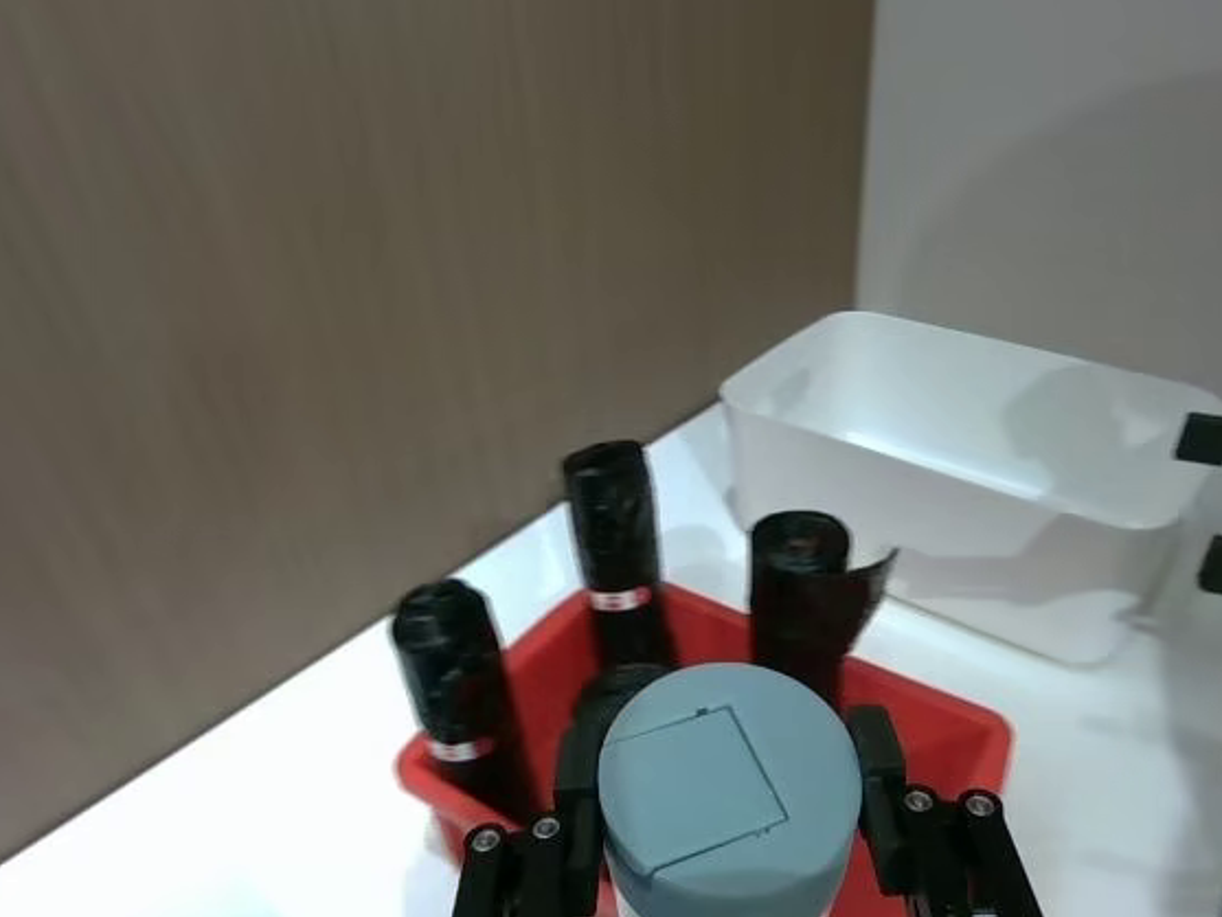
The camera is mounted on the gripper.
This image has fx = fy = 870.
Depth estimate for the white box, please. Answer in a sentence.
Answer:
It's 0.662 m away.
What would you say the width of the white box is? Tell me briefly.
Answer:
Just about 0.293 m.
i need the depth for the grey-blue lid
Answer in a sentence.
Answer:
I'd estimate 0.166 m.
